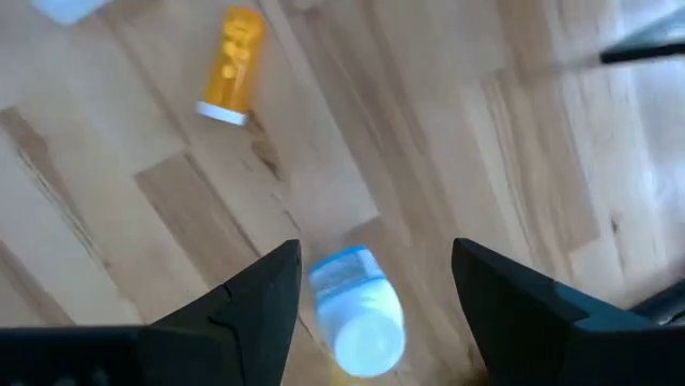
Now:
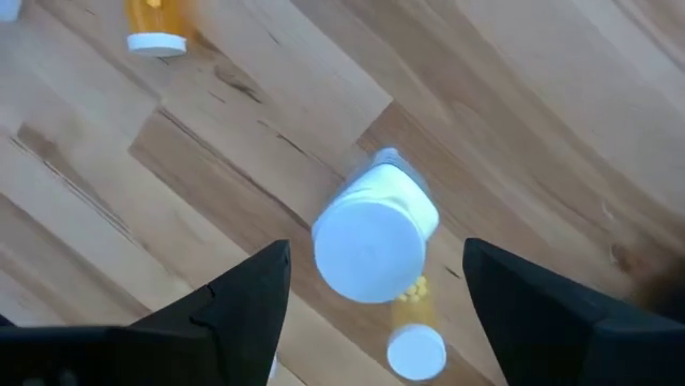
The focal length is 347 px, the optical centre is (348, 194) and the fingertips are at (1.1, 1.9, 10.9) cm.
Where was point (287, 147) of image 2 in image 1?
[286, 222]
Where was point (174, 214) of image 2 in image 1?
[155, 244]
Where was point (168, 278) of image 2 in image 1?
[118, 299]
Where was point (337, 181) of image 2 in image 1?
[317, 257]
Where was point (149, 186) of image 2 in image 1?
[140, 212]
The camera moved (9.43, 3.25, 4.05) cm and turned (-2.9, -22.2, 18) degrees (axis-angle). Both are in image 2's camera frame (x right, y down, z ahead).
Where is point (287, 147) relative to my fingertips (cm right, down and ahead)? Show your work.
Same point in image 1: (286, 222)
Lens distortion: small
With the camera's turn undone = (286, 222) rotated by (2.9, 22.2, -18) degrees = (429, 201)
Parallax in x = 429 - 287 = 142 px
Pixels from centre = 429 - 348 = 81 px
Depth = (focal length × move right - pixels from centre × move ahead) / parallax = (347 × 9.43 - 81 × 4.05) / 142 = (3272.21 - 328.05) / 142 = 2944.16 / 142 = 20.7 cm
Right of the camera = (x - centre x) × depth / focal length = (287 - 348) × 20.7 / 347 = -3.6 cm
Down from the camera = (y - centre y) × depth / focal length = (147 - 194) × 20.7 / 347 = -2.8 cm
From the fingertips = (right, down, depth) - fingertips = (-3.6, -2.8, 20.7) - (1.1, 1.9, 10.9) = (-4.7, -4.7, 9.8) cm
Is that point where the fingertips would close? no
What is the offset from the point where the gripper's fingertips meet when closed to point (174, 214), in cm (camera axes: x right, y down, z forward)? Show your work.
Same point in image 1: (155, 244)
Lens distortion: small
With the camera's turn undone = (155, 244) rotated by (2.9, 22.2, -18) degrees = (324, 252)
Parallax in x = 324 - 174 = 150 px
Pixels from centre = 324 - 348 = -24 px
Depth = (focal length × move right - pixels from centre × move ahead) / parallax = (347 × 9.43 - (-24) × 4.05) / 150 = (3272.21 - (-97.2)) / 150 = 3369.41 / 150 = 22.5 cm
Right of the camera ≈ -11.4 cm
Down from the camera ≈ 1.4 cm
From the fingertips = (right, down, depth) - fingertips = (-11.4, 1.4, 22.5) - (1.1, 1.9, 10.9) = (-12.5, -0.5, 11.6) cm
Is that point where the fingertips would close? no
